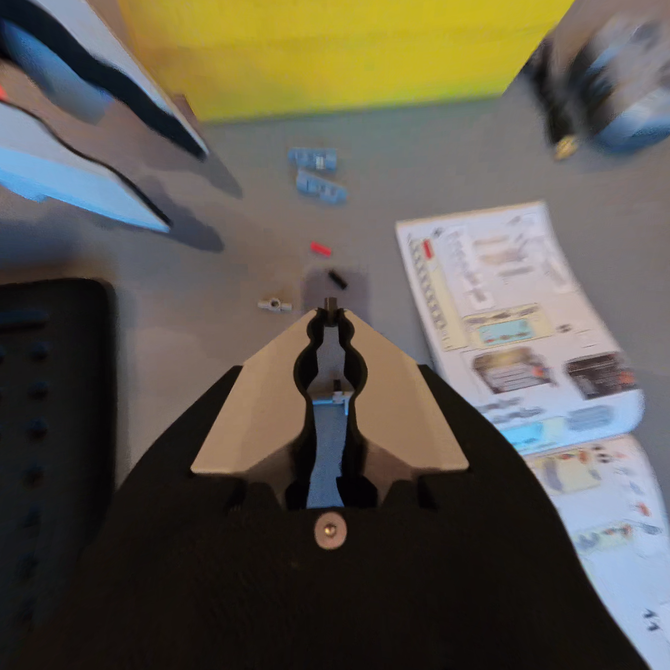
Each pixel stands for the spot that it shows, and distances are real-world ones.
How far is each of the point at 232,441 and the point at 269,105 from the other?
25.7cm

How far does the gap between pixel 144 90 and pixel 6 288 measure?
5.88 inches

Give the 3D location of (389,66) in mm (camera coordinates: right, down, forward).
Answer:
(40, -197, 206)

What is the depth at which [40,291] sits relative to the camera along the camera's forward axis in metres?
0.171

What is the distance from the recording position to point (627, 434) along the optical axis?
0.194 m

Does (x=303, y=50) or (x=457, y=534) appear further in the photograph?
(x=303, y=50)

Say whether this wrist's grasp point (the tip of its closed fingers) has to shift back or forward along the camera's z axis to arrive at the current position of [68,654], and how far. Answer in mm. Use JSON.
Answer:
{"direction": "back", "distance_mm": 115}

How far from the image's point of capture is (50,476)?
151mm

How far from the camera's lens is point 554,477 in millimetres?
181

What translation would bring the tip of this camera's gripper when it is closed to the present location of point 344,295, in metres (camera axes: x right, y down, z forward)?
(0.009, -0.016, 0.053)

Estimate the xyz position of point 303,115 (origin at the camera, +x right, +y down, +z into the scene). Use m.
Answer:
(-0.026, -0.182, 0.234)

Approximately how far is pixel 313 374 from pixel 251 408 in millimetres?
35

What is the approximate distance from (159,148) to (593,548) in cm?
40.9

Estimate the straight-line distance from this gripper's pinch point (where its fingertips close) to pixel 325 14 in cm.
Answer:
17.8

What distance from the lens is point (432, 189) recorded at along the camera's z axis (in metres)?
0.228

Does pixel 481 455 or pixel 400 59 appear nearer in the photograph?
pixel 481 455

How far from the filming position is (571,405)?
0.179 metres

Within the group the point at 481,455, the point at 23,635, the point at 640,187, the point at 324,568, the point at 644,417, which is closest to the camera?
the point at 324,568

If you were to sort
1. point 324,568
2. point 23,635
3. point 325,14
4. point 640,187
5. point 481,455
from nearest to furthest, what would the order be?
1. point 324,568
2. point 481,455
3. point 23,635
4. point 325,14
5. point 640,187

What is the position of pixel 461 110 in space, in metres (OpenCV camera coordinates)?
(0.110, -0.197, 0.246)

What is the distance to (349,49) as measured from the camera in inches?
7.47

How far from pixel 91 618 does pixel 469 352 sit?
0.645ft

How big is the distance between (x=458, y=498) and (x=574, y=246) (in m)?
0.260

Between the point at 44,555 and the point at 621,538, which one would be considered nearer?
the point at 44,555

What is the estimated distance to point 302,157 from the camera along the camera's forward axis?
0.720 ft

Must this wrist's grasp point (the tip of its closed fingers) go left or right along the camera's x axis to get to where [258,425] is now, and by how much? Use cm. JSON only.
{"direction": "left", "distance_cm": 1.9}

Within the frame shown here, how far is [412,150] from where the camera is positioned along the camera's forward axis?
0.768 ft
